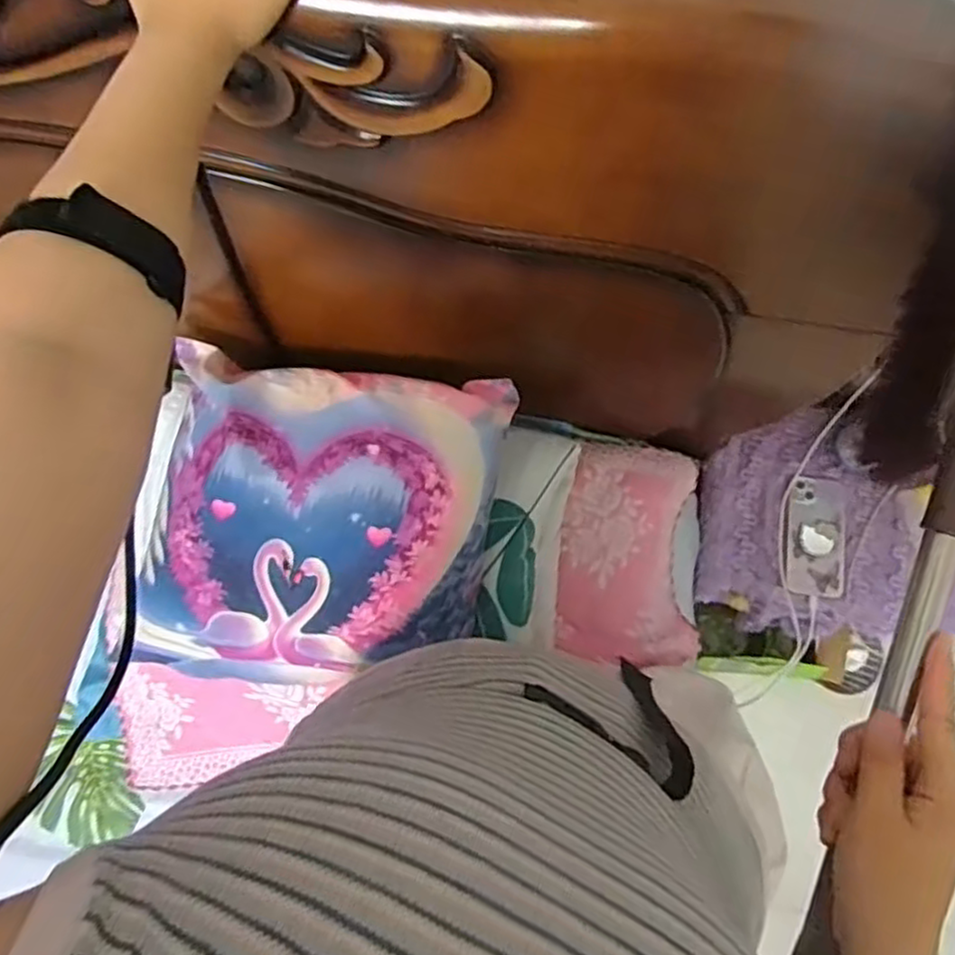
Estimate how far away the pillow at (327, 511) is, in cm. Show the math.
Edge pixels: (158, 501), (482, 543)
Real size ≈ 32.4 cm
Size in the image = √((482 − 158)² + (543 − 501)²) = 327 px
Focal length ≈ 710 px
Distance from the camera = focal length × real size ÷ size in the image = 710 × 32.4 ÷ 327 = 70.3 cm
